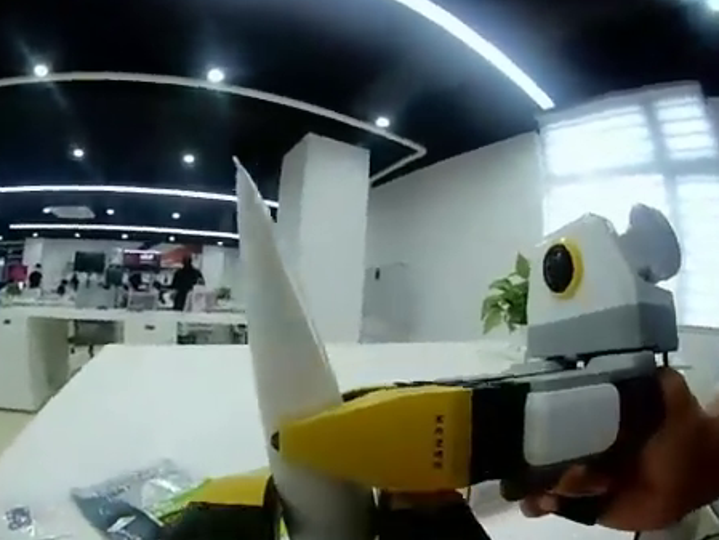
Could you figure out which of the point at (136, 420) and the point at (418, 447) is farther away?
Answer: The point at (136, 420)
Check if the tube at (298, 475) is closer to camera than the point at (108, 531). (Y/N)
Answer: Y
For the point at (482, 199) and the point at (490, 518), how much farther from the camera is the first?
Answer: 270.7 cm
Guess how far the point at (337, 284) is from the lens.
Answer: 310.3 cm
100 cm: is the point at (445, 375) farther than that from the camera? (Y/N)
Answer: N
